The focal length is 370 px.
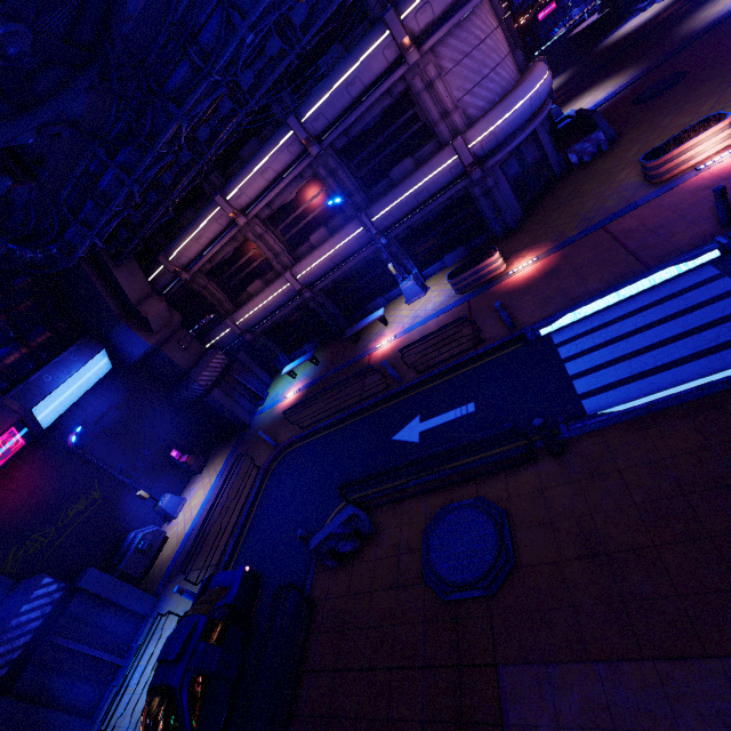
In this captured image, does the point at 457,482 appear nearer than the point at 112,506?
Yes

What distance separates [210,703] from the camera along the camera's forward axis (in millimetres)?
7914

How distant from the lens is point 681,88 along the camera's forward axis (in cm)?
1589

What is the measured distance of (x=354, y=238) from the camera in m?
17.2

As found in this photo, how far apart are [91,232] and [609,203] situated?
1730 cm

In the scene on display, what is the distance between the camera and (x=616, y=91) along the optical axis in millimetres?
20484

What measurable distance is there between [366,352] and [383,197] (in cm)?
699

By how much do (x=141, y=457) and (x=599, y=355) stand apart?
2074cm

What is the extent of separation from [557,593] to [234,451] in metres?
16.7

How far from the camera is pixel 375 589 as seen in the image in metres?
8.23

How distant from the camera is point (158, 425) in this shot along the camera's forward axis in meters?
20.5

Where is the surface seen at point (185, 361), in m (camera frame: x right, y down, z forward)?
(-9.89, -0.22, 20.09)

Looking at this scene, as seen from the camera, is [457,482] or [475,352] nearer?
[457,482]

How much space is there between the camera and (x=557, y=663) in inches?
214

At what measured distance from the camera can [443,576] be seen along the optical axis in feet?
24.1

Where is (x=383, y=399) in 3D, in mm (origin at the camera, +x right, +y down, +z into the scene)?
(667, 1269, 13766)

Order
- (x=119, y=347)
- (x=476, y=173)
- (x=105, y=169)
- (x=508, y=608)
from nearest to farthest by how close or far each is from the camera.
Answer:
(x=508, y=608) < (x=105, y=169) < (x=476, y=173) < (x=119, y=347)

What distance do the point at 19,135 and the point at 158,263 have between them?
12414mm

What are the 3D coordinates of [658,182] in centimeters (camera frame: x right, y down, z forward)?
(964, -603, 1202)

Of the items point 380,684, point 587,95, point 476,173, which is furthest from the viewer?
point 587,95

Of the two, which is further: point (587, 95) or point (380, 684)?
point (587, 95)

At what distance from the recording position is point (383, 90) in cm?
1391

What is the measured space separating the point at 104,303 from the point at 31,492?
8629mm
